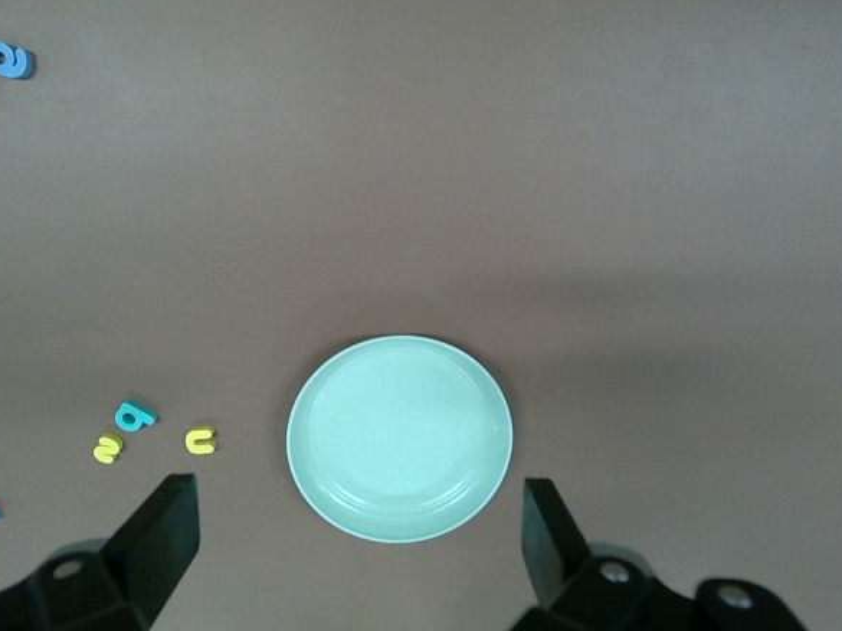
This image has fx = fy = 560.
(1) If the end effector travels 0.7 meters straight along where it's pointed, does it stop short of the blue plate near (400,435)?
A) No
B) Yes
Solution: A
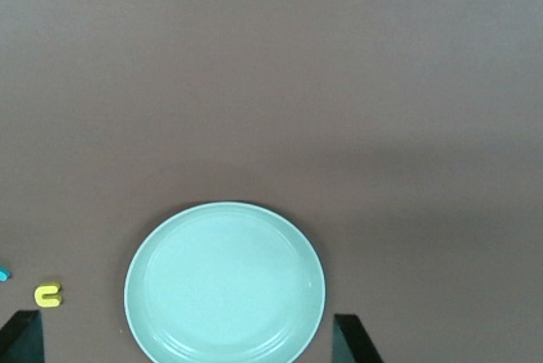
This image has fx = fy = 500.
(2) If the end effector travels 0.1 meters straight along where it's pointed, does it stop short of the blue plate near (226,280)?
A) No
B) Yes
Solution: B
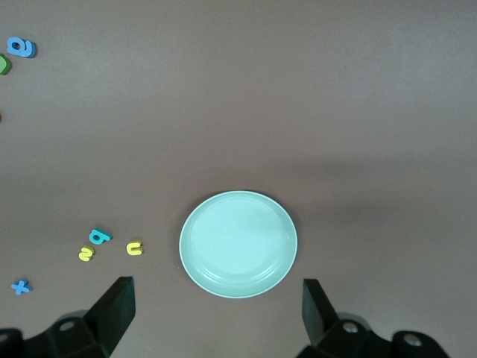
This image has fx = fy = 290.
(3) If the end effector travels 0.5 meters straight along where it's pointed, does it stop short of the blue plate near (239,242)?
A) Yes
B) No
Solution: B
